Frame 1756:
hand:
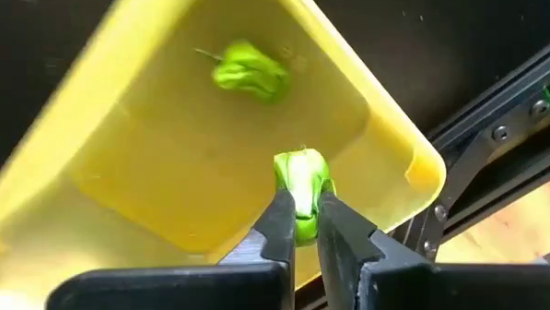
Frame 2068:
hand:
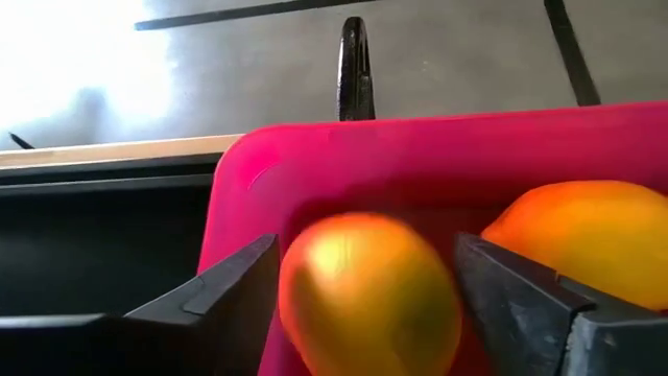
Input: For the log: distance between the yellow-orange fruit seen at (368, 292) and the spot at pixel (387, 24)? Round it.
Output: 60 in
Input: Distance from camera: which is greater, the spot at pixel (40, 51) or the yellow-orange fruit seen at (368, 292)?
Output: the spot at pixel (40, 51)
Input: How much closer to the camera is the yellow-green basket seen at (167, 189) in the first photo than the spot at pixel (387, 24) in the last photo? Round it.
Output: 49 in
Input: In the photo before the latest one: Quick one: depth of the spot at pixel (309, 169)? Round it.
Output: 4 in
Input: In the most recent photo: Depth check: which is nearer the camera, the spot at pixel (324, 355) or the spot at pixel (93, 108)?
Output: the spot at pixel (324, 355)
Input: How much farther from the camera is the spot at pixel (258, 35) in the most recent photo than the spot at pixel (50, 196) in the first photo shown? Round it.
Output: 54 in
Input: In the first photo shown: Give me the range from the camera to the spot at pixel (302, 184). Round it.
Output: 4 in
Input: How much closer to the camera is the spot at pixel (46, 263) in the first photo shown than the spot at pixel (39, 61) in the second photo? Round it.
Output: 62 in
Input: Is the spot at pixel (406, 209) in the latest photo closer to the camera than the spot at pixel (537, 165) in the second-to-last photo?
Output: yes
